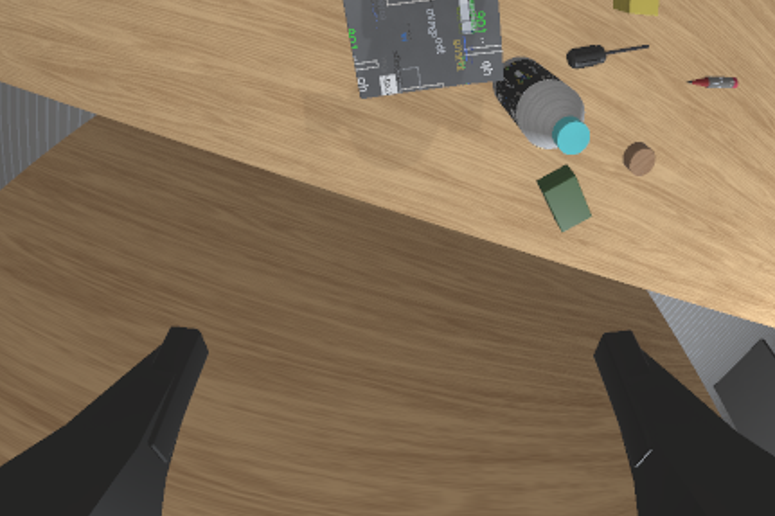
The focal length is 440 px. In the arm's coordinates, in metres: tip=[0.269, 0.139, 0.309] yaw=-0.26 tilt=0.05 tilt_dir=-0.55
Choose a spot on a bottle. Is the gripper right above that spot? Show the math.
Bottle: pixel (542, 106)
Going straight down, the gripper lands at: (386, 45)
Gap right in the picture ≈ 0.133 m
Gap up in the picture ≈ -0.036 m
Picture right, in the arm's axes = (cos(yaw), sin(yaw)) = (cos(-0.26), sin(-0.26)) = (0.966, -0.257)
Picture up, in the arm's axes = (-sin(yaw), cos(yaw)) = (0.257, 0.966)
Move = gap right × picture right + gap up × picture up = 0.133 × (0.966, -0.257) + (-0.036) × (0.257, 0.966) = (0.119, -0.069) m
Target = tip + move = (0.269, 0.139) + (0.119, -0.069) = (0.388, 0.070) m
Length of the move = √(0.119² + (-0.069)²) = 0.138 m
Lined up (within 0.02 m)? 0.138 ≥ 0.02, so no
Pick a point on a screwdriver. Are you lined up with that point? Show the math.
Screwdriver: pixel (594, 54)
Going straight down, the gripper lands at: (386, 45)
Gap right in the picture ≈ 0.230 m
Gap up in the picture ≈ -0.006 m
Picture right, in the arm's axes = (cos(yaw), sin(yaw)) = (cos(-0.26), sin(-0.26)) = (0.966, -0.257)
Picture up, in the arm's axes = (-sin(yaw), cos(yaw)) = (0.257, 0.966)
Move = gap right × picture right + gap up × picture up = 0.230 × (0.966, -0.257) + (-0.006) × (0.257, 0.966) = (0.221, -0.065) m
Target = tip + move = (0.269, 0.139) + (0.221, -0.065) = (0.490, 0.074) m
Length of the move = √(0.221² + (-0.065)²) = 0.230 m
Lined up (within 0.02 m)? 0.230 ≥ 0.02, so no
